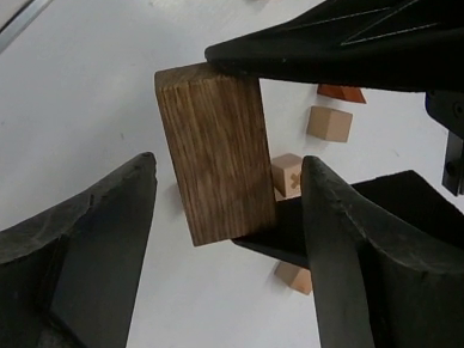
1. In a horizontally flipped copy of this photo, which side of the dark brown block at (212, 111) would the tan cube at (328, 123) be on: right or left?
left
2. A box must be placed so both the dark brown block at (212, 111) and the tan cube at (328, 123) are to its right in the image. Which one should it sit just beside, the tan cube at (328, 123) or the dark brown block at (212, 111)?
the dark brown block
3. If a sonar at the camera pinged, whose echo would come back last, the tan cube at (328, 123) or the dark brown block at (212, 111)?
the tan cube
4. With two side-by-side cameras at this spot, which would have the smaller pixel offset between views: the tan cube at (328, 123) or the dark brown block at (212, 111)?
the tan cube
